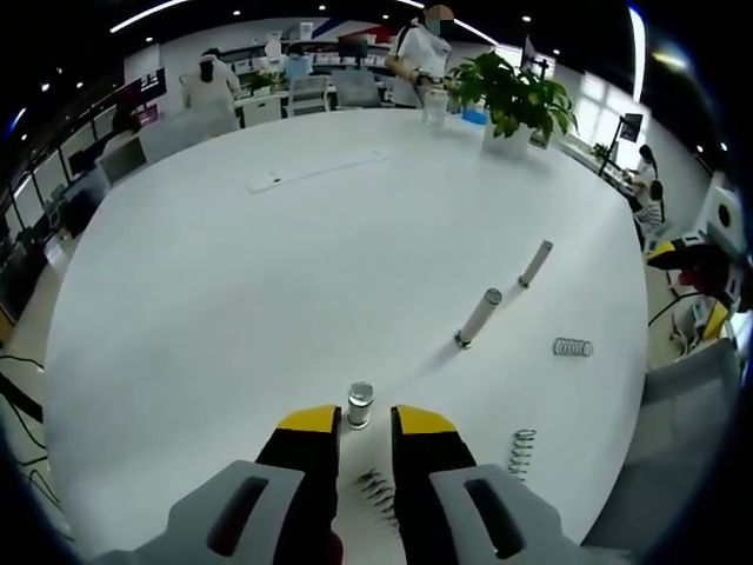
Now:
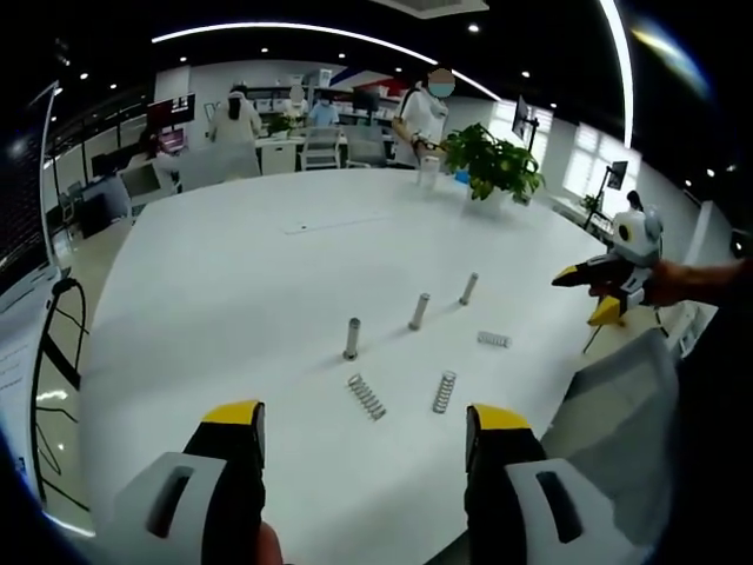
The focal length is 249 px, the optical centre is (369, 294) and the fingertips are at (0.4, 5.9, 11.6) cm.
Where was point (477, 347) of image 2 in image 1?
[553, 363]
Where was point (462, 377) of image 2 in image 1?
[542, 425]
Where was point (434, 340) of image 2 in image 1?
[497, 356]
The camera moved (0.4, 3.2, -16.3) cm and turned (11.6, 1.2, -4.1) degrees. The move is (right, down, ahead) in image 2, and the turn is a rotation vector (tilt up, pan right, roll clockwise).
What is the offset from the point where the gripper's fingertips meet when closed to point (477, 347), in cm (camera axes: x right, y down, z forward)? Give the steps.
Match in image 1: (553, 363)
Lens distortion: too large to triangulate
Estimated depth ≈ 31.9 cm
Right of the camera ≈ 15.0 cm
Down from the camera ≈ 7.5 cm
Offset = (right, down, depth) - fingertips = (15.0, 7.5, 31.9) - (0.4, 5.9, 11.6) = (14.6, 1.6, 20.3) cm
Is that point where the fingertips would close? no
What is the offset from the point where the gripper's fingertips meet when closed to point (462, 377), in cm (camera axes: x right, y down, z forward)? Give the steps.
Match in image 1: (542, 425)
Lens distortion: too large to triangulate
Estimated depth ≈ 27.8 cm
Right of the camera ≈ 11.4 cm
Down from the camera ≈ 10.2 cm
Offset = (right, down, depth) - fingertips = (11.4, 10.2, 27.8) - (0.4, 5.9, 11.6) = (11.0, 4.3, 16.2) cm
Is that point where the fingertips would close? no
